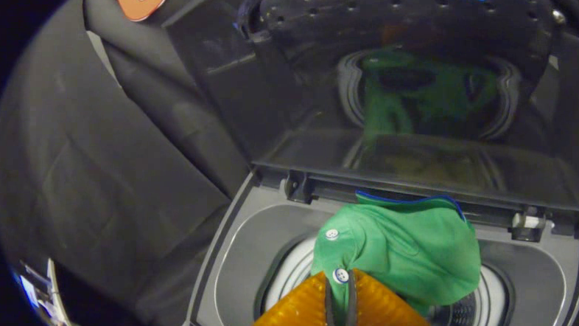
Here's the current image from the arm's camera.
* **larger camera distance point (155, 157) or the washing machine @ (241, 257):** point (155, 157)
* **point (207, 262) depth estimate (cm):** 23
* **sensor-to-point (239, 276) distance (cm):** 23
